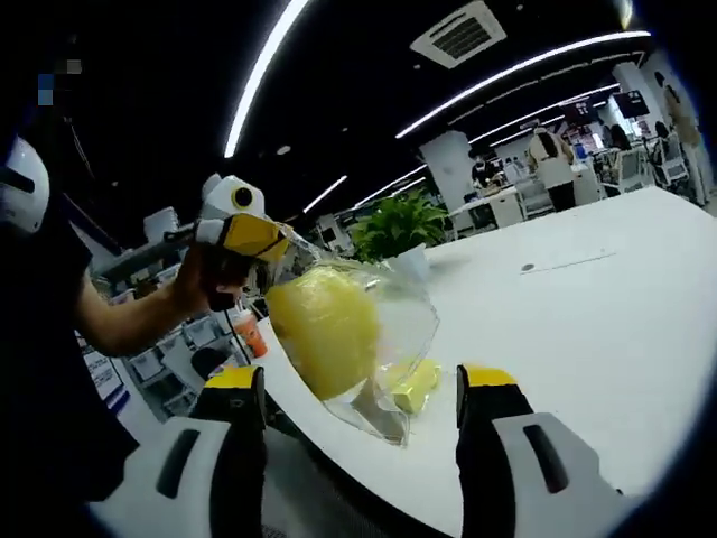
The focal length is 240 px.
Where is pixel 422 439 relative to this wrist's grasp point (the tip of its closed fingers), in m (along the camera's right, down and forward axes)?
(0.066, 0.162, 0.098)

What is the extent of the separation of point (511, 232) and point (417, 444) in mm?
965

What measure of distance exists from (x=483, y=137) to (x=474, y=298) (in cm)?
639.7

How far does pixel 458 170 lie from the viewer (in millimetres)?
4956

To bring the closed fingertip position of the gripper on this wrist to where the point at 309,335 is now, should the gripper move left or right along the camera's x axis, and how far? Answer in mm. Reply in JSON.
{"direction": "left", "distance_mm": 36}

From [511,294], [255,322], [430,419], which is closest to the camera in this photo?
[430,419]

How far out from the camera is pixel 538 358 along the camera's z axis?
0.244 metres

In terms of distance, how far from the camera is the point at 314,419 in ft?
1.145

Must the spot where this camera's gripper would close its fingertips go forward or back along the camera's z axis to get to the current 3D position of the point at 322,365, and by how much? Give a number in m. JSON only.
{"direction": "back", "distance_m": 0.019}

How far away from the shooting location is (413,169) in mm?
5635

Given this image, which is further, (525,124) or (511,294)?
(525,124)

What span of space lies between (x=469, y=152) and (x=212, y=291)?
4.709 meters

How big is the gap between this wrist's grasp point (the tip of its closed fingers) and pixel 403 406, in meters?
0.228

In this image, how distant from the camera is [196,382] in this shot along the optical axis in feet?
3.240

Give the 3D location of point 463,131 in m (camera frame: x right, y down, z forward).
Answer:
(2.674, -3.466, 5.033)

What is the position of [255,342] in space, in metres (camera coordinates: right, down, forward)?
(-0.402, 0.300, 0.810)

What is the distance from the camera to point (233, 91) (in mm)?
1597

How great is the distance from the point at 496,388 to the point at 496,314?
0.404 metres

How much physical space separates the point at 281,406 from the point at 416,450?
13.01 inches

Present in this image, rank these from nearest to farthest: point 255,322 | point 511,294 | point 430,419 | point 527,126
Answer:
point 430,419, point 511,294, point 255,322, point 527,126

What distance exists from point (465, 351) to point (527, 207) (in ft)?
9.692

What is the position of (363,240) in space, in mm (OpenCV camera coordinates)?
(10, -88, 862)

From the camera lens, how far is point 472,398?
2.89 inches

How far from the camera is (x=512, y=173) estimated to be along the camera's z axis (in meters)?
4.096

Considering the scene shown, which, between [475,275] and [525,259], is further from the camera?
[475,275]

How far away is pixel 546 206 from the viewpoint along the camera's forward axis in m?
2.150

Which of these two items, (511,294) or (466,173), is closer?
(511,294)
